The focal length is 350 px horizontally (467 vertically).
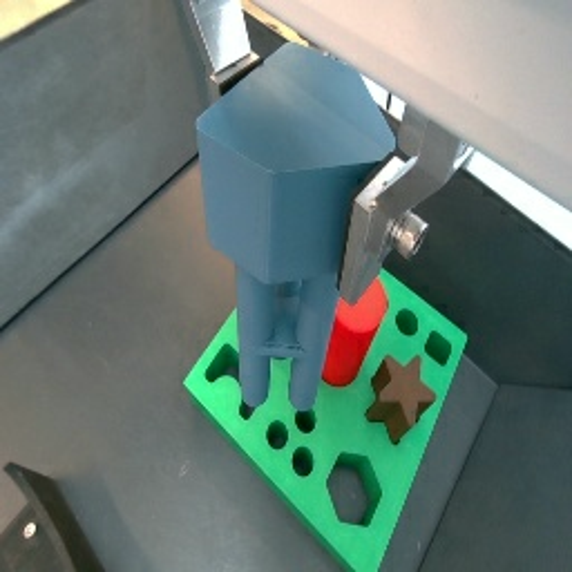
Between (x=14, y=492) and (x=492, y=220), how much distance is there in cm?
55.3

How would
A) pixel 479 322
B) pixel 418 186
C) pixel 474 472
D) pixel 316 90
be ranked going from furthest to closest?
pixel 479 322 > pixel 474 472 > pixel 316 90 > pixel 418 186

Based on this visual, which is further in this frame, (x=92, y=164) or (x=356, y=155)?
(x=92, y=164)

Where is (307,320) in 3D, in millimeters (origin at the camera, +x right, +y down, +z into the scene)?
(14, 13, 179)

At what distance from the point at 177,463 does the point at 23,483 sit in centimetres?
14.0

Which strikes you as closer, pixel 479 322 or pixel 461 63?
pixel 461 63

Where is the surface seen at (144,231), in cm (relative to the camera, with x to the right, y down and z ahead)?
(-19.7, -6.0, 50.7)

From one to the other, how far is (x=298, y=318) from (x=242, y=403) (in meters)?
0.211

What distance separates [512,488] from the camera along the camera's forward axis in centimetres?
34.5

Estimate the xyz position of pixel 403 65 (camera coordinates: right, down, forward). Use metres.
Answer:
(0.025, -0.034, 0.070)

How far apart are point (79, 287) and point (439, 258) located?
46.8cm

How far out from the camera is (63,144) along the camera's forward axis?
465mm

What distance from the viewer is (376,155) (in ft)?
0.383

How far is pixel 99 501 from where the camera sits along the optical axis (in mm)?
368

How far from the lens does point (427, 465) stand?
39.2 cm

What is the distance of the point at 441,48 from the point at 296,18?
3.4 cm

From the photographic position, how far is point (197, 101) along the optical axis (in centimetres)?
56.2

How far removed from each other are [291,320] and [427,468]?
285mm

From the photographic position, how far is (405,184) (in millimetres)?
103

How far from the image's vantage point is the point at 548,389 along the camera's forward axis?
386 mm

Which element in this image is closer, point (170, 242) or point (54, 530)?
point (54, 530)

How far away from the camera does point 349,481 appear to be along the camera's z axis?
1.254ft

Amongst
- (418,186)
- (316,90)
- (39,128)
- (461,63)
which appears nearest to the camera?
(461,63)
